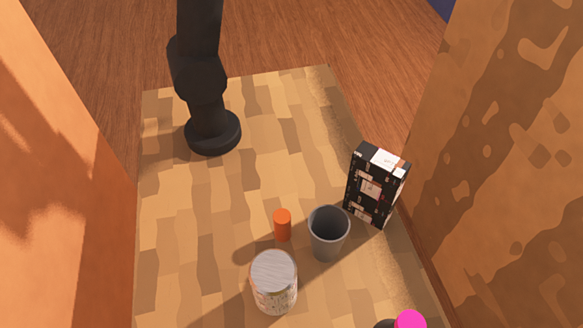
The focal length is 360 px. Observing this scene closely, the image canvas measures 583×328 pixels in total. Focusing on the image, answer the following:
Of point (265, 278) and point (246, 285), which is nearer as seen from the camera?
point (265, 278)

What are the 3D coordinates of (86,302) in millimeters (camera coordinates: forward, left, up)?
(796, 447, -302)

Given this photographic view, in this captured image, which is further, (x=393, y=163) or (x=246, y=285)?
(x=246, y=285)

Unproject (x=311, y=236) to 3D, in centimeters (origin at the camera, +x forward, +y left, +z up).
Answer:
(60.2, -3.3, -12.0)

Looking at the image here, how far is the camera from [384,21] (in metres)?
2.399

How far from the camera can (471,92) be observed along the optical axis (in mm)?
979

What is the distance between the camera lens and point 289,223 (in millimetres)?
647

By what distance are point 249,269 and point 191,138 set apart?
376 millimetres

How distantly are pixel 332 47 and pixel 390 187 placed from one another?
179.8cm

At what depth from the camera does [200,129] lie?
0.794 metres

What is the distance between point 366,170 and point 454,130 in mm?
610

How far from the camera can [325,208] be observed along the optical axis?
62.3cm

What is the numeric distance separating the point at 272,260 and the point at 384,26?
217.7 cm

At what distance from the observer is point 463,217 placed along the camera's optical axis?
3.686 feet

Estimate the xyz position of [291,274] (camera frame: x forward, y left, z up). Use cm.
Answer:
(54.2, 0.0, -16.5)

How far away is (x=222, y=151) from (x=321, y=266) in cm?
33.6

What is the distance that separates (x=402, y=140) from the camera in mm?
1762

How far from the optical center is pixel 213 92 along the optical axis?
2.285ft

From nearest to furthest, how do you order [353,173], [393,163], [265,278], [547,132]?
[265,278], [393,163], [353,173], [547,132]

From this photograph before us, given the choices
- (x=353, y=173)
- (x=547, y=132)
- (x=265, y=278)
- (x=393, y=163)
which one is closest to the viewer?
(x=265, y=278)

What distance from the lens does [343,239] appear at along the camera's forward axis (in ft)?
1.936

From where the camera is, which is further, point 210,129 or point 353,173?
point 210,129

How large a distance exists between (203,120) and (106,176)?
17.88 inches
